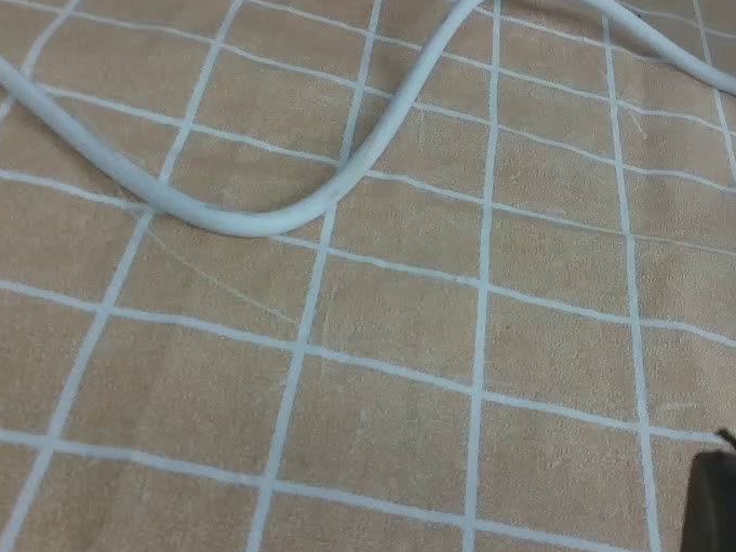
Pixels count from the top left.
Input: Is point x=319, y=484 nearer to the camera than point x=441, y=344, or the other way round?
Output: Point x=319, y=484.
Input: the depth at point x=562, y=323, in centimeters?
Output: Around 27.4cm.
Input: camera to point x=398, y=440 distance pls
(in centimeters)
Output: Around 23.5cm.
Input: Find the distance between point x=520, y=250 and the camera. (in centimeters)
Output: Around 28.9cm.
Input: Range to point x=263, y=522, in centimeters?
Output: Around 21.3cm.
